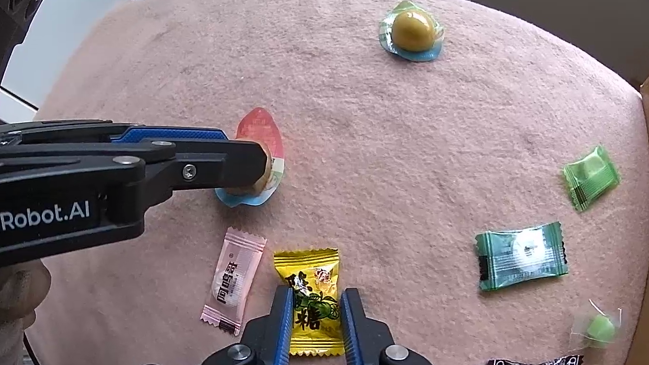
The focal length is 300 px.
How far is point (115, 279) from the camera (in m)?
0.160
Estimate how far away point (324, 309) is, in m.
0.122
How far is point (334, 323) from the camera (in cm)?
12.1
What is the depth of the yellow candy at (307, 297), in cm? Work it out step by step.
Real span ≈ 4.7 cm
Edge pixels: (305, 250), (311, 356)
Apparent span = √((311 - 305)² + (356 - 250)²) = 106 px
Depth = focal length × real span / apparent span = 300 × 4.7 / 106 = 13.3 cm
